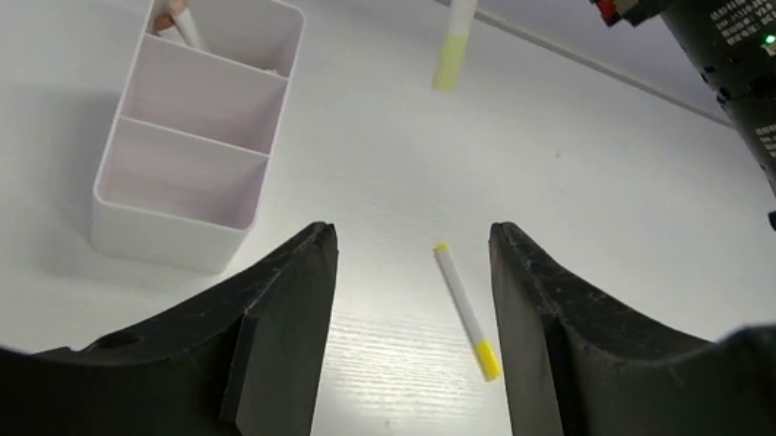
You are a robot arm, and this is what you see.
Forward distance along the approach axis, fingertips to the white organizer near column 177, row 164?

About 0.159 metres, forward only.

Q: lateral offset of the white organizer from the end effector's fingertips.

It's 0.164 metres left.

